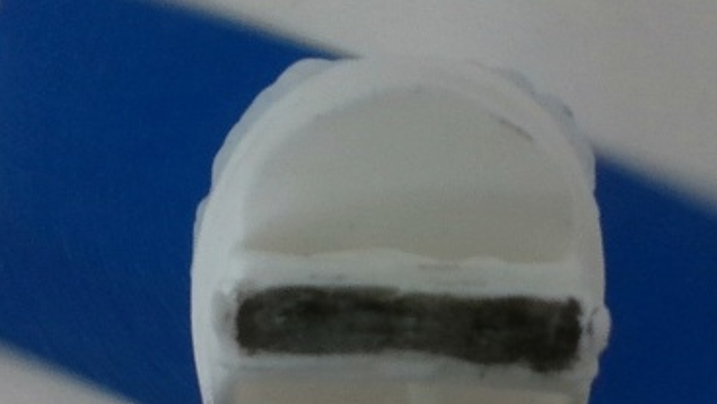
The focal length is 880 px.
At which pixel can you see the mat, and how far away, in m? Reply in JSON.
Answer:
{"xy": [91, 220], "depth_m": 0.195}

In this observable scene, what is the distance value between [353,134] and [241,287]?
2.3cm

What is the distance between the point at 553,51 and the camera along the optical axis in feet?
0.626

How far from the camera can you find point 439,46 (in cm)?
19.1

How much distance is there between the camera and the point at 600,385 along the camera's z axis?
20.1cm

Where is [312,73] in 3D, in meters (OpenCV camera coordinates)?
(-0.010, -0.027, 0.189)

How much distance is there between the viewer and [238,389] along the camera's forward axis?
10.4 centimetres

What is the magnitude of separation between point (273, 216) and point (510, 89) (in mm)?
95

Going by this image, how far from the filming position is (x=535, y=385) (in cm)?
10.3

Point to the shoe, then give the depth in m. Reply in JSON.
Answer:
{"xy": [392, 299], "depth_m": 0.101}

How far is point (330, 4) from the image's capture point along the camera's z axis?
19.0 cm

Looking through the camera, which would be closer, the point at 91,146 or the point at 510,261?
the point at 510,261

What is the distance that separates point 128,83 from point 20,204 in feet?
0.122

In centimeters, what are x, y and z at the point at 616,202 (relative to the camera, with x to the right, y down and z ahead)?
(5.6, 0.0, 19.5)

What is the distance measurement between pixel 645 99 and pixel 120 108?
4.42 inches

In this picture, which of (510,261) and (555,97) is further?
(555,97)

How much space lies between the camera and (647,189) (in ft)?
0.637

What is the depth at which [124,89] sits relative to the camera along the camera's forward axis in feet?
0.628
